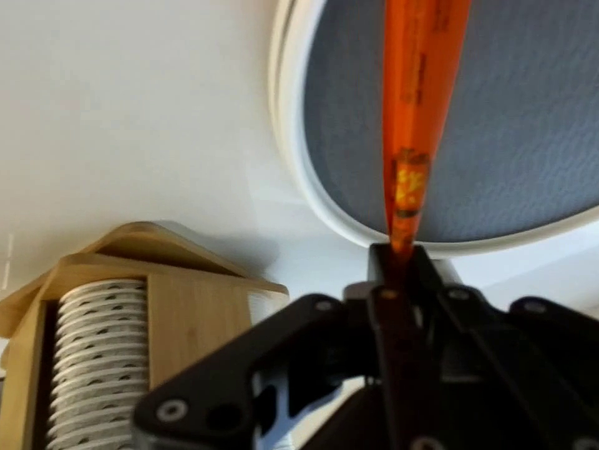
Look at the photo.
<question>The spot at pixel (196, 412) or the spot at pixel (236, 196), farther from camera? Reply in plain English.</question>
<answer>I'd go with the spot at pixel (236, 196).</answer>
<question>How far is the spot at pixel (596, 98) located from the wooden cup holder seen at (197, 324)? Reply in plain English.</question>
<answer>I get 36.0 centimetres.</answer>
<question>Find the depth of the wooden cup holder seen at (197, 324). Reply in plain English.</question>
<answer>Roughly 39.1 centimetres.</answer>
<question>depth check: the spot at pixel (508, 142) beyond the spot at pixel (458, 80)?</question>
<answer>yes</answer>
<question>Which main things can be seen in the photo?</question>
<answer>Black gripper, orange packet, wooden holder with stacked white items, round white-rimmed grey object, white surface</answer>
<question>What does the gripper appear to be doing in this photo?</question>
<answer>Holding an orange packet</answer>
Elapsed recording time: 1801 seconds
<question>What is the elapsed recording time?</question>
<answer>1801 seconds</answer>
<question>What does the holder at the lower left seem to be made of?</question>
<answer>Wood</answer>
